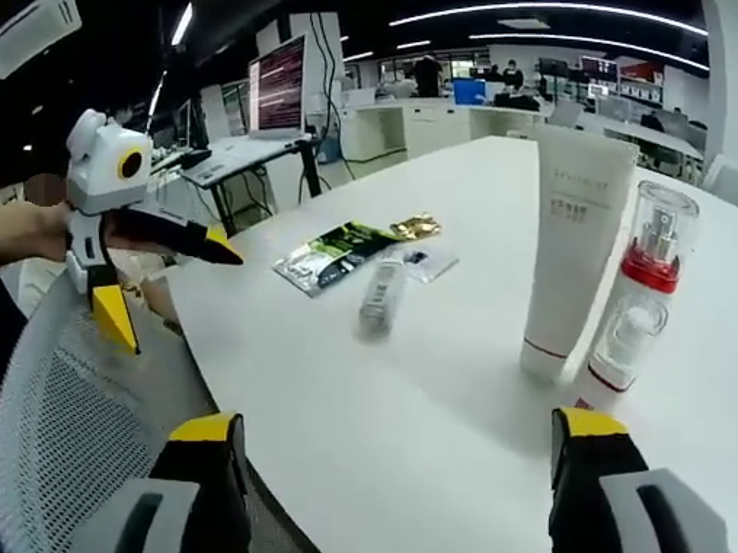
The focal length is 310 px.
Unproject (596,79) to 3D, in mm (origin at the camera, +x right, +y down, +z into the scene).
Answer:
(3447, -3158, 3074)

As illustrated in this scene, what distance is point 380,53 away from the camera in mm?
4518

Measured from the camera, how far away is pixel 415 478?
173 millimetres

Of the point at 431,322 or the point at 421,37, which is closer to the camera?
the point at 431,322

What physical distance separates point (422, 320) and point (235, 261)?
19.8 cm

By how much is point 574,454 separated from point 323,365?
234 mm

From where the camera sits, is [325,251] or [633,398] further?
[325,251]

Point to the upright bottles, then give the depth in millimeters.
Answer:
(635, 316), 102 millimeters

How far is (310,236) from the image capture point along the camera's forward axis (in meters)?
0.504

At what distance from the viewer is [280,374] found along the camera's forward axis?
0.888 ft

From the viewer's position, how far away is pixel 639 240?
118mm

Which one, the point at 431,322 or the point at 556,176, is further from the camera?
the point at 431,322

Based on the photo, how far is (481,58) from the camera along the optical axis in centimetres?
431.7

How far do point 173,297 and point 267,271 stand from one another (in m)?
0.170

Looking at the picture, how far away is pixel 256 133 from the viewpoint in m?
0.780

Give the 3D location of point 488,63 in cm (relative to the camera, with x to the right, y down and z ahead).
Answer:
(206.8, -392.8, 431.9)

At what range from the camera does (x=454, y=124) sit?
245.2 centimetres

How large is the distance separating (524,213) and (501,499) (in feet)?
1.461
